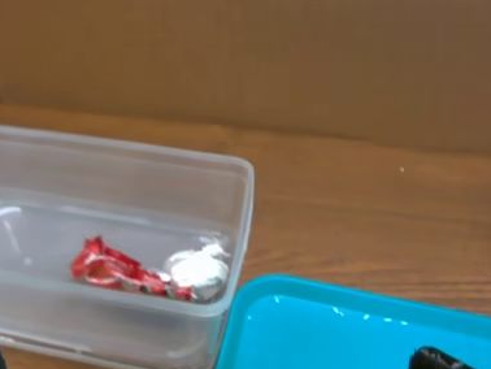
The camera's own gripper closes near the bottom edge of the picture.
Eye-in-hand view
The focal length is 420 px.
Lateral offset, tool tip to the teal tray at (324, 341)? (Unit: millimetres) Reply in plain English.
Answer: Seen from the wrist camera, the teal tray at (324, 341) is offset from the fingertips by 107 millimetres to the right.
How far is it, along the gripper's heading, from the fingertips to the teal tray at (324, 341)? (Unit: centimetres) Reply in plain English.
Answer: Ignoring sideways offset, the teal tray at (324, 341) is ahead of the fingertips along the gripper's pointing direction by 22.4 centimetres.
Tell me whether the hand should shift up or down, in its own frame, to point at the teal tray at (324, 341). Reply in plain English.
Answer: To aim directly at the teal tray at (324, 341), the end effector must shift, in its own frame, down.
